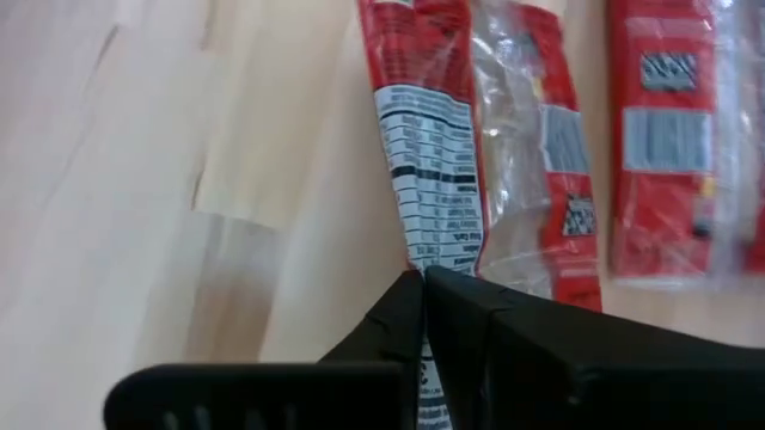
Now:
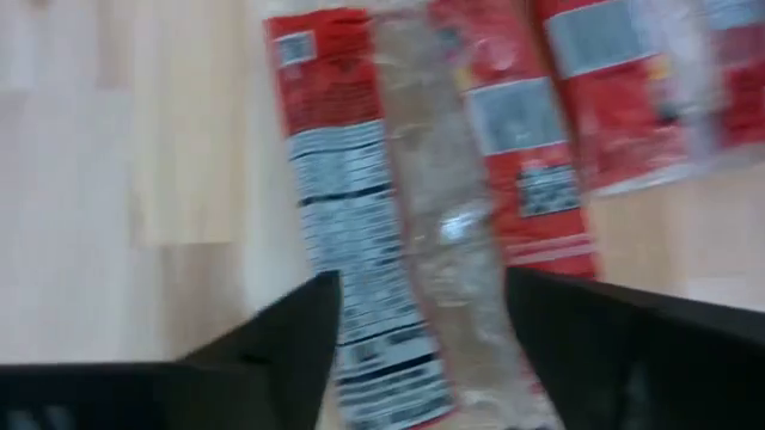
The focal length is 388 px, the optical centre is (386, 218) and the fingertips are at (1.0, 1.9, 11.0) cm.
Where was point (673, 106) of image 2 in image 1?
[709, 224]
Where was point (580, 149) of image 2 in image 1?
[615, 237]
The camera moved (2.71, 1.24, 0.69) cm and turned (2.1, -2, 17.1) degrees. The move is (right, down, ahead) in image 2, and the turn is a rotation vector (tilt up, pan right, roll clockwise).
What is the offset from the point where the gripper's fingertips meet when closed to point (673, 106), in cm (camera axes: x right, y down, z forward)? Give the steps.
Match in image 1: (709, 224)
Lens distortion: small
Without the rotation = (709, 224) rotated by (-2.1, 2, -17.1) degrees = (720, 139)
Shift in x = 720 - 673 = 47 px
Pixels from centre = 720 - 386 = 334 px
Depth = (focal length · move right - pixels from centre · move ahead) / shift = (388 · 2.71 - 334 · 0.69) / 47 = (1051.48 - 230.46) / 47 = 821.02 / 47 = 17.5 cm
Right of the camera ≈ 13.2 cm
Down from the camera ≈ -5.1 cm
Offset = (right, down, depth) - fingertips = (13.2, -5.1, 17.5) - (1.0, 1.9, 11.0) = (12.2, -7.0, 6.5) cm
Between the fingers? no
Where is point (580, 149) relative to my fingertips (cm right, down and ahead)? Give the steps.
Match in image 1: (615, 237)
Lens distortion: small
Without the rotation = (615, 237) rotated by (-2.1, 2, -17.1) degrees = (631, 180)
Shift in x = 631 - 580 = 51 px
Pixels from centre = 631 - 386 = 245 px
Depth = (focal length · move right - pixels from centre · move ahead) / shift = (388 · 2.71 - 245 · 0.69) / 51 = (1051.48 - 169.05) / 51 = 882.43 / 51 = 17.3 cm
Right of the camera = (x - centre x) · depth / focal length = (580 - 386) · 17.3 / 388 = 8.7 cm
Down from the camera = (y - centre y) · depth / focal length = (149 - 218) · 17.3 / 388 = -3.1 cm
Offset = (right, down, depth) - fingertips = (8.7, -3.1, 17.3) - (1.0, 1.9, 11.0) = (7.7, -5.0, 6.3) cm
Between the fingers? no
